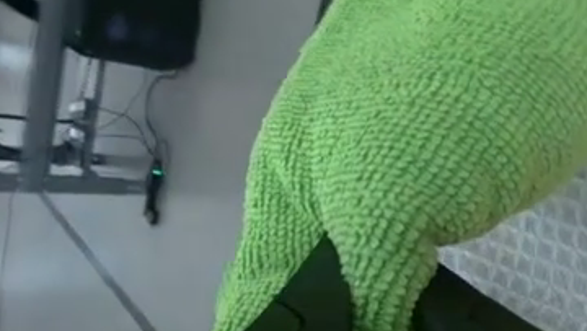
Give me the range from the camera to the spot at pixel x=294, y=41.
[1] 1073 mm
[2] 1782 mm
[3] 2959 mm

2

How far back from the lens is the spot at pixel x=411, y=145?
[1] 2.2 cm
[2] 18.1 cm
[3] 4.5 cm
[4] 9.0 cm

4

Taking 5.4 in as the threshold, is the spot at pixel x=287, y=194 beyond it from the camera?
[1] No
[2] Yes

1

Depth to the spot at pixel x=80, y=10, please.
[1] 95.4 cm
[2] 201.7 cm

2

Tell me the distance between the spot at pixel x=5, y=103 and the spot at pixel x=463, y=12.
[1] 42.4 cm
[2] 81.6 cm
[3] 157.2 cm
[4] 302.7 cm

4

